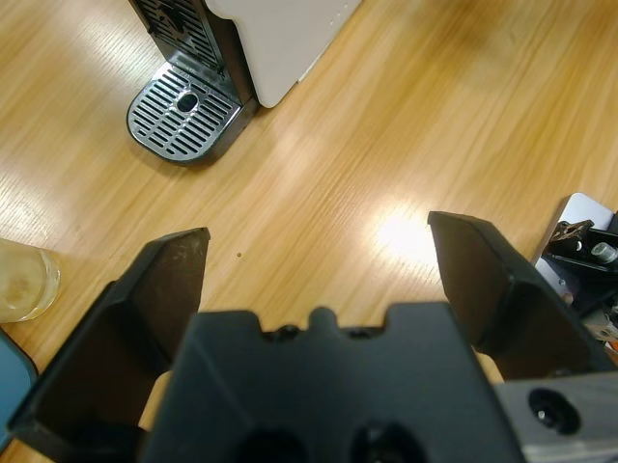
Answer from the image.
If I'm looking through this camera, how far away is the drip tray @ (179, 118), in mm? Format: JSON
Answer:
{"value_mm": 246}
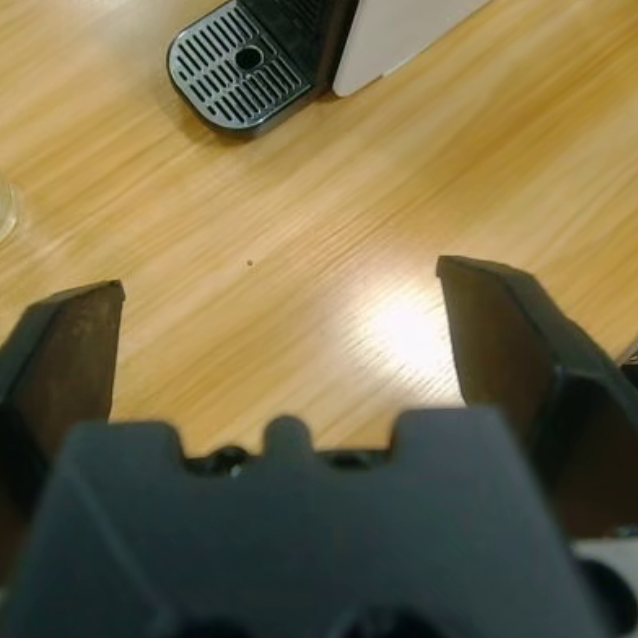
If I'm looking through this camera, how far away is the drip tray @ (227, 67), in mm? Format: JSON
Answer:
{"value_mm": 327}
